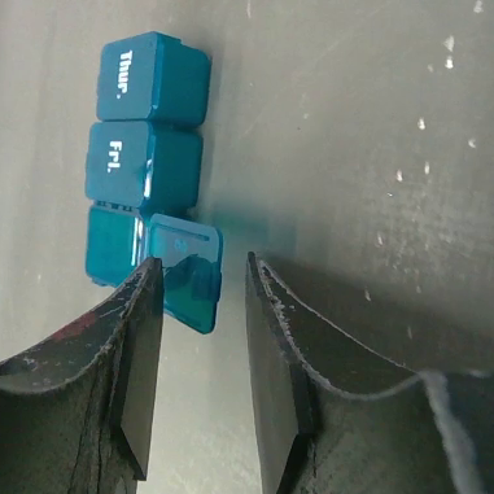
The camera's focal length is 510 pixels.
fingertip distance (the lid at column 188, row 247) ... 0.8 centimetres
